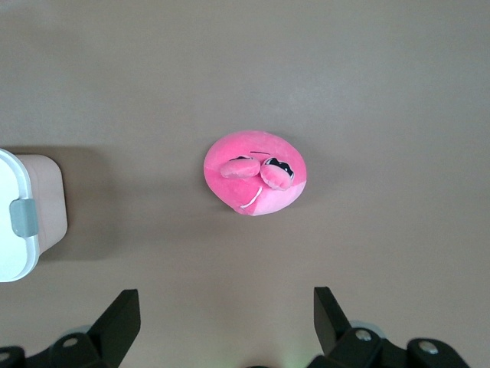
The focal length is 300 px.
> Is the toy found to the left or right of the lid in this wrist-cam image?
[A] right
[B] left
A
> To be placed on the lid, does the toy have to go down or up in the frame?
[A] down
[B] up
A
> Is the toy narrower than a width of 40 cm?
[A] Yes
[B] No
A
